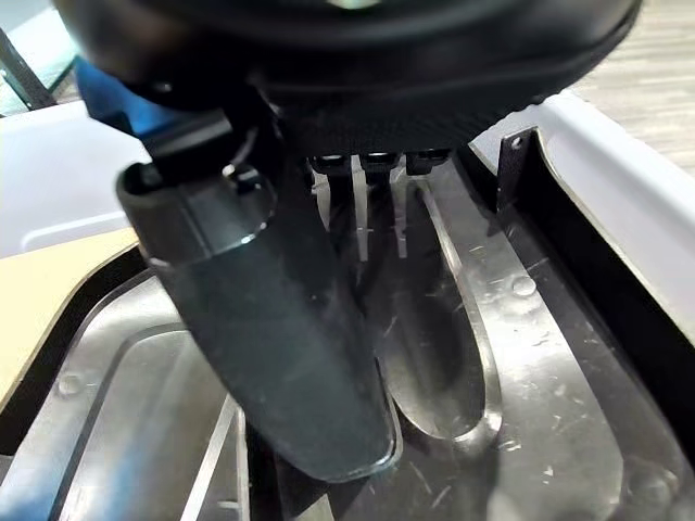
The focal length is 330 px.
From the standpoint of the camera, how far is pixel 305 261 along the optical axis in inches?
2.41

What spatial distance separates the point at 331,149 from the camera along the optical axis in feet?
0.275

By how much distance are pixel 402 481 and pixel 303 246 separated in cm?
6.8

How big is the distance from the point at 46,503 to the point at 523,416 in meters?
0.162

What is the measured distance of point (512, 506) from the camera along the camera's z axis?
3.27 inches

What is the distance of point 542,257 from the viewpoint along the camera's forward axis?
122 millimetres

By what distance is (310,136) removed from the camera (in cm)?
7.4

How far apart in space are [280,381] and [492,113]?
6.8cm

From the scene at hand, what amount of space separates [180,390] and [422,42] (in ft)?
0.454

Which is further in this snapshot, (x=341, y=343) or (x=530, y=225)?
(x=530, y=225)

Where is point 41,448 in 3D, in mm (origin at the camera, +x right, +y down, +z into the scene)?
(-116, 68, 124)

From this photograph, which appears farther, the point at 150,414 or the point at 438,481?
the point at 150,414

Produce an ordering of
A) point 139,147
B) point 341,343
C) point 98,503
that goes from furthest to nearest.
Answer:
point 139,147, point 98,503, point 341,343

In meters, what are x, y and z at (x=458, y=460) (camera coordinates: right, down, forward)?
(0.030, 0.051, 0.088)

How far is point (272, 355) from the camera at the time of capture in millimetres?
63

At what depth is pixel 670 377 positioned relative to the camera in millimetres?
90

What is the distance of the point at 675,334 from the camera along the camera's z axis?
8.8 cm

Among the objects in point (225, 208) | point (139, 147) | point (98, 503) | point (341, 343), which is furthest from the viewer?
point (139, 147)

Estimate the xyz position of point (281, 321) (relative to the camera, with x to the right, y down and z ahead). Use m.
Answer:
(-0.012, 0.009, 0.061)

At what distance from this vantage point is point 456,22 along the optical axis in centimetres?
4.1

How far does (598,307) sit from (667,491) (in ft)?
0.171

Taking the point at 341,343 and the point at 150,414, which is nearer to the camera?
the point at 341,343
